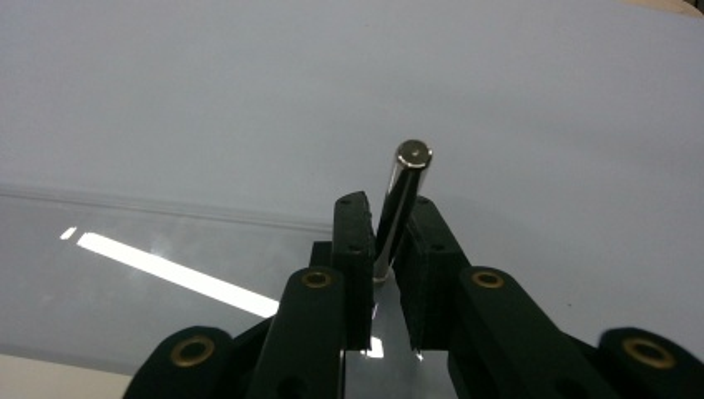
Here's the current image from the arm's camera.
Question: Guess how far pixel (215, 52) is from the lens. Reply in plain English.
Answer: Around 167 mm.

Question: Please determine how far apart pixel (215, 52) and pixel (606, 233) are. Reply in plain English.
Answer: approx 177 mm

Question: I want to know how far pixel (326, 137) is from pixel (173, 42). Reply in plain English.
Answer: Just about 92 mm.

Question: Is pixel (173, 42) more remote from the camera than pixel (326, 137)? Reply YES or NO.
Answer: YES

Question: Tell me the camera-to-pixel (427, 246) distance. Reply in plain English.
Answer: 76 mm or so.

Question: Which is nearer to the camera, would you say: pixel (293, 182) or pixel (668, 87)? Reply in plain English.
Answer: Pixel (293, 182) sits closer.

